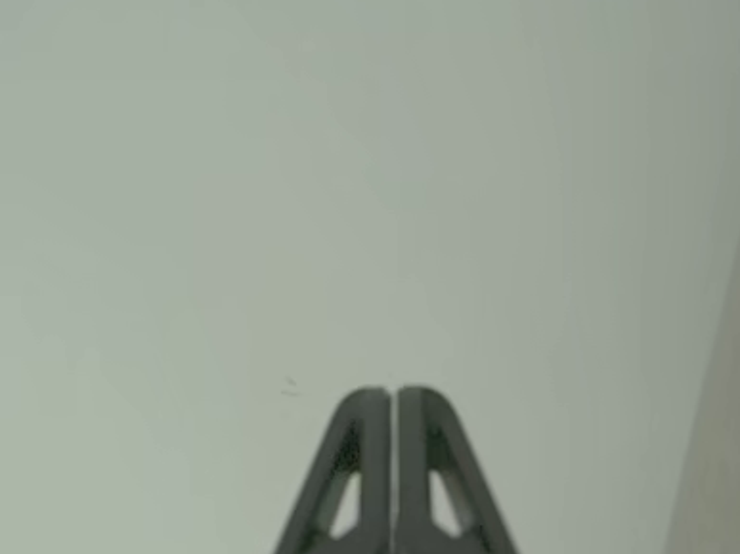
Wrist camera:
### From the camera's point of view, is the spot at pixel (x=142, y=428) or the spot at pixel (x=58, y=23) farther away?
The spot at pixel (x=142, y=428).

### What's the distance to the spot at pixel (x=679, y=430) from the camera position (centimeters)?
Approximately 71.4 centimeters.

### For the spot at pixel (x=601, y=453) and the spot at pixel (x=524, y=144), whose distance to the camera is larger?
The spot at pixel (x=601, y=453).

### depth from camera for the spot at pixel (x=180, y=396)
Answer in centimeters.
Approximately 72.7 centimeters.

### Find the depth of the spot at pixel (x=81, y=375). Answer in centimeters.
Approximately 72.1 centimeters.

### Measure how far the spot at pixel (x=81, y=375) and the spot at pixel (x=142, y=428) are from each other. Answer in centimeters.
Approximately 6.6 centimeters.

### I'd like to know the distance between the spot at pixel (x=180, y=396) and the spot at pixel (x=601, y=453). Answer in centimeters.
Approximately 33.7 centimeters.

